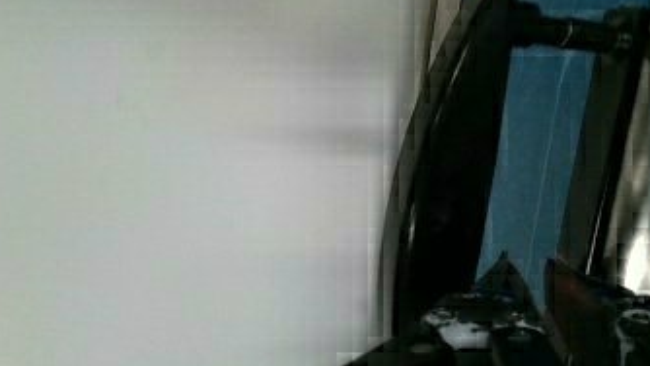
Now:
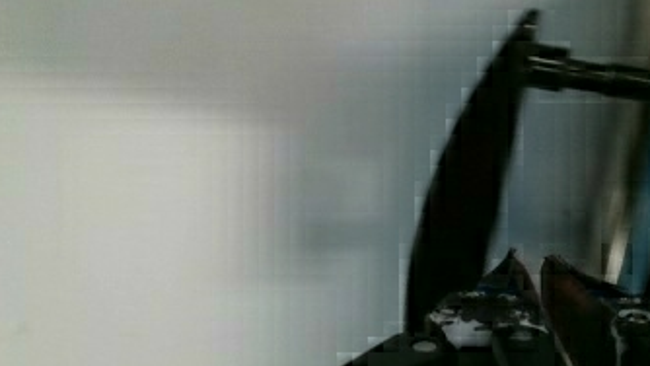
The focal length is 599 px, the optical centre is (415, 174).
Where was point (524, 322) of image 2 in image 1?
on the gripper
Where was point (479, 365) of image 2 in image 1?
on the gripper
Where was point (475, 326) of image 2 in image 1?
on the gripper
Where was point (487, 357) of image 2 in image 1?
on the gripper
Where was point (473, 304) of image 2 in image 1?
on the gripper
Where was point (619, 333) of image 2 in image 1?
on the gripper
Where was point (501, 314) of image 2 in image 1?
on the gripper
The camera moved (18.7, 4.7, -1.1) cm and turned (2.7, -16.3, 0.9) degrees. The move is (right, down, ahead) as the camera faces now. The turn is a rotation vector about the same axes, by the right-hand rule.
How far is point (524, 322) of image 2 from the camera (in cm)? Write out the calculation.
Match in image 1: it moves with the camera, so can't triangulate
Depth ≈ 11.9 cm
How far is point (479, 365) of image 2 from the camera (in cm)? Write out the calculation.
Match in image 1: it moves with the camera, so can't triangulate
Depth ≈ 10.5 cm
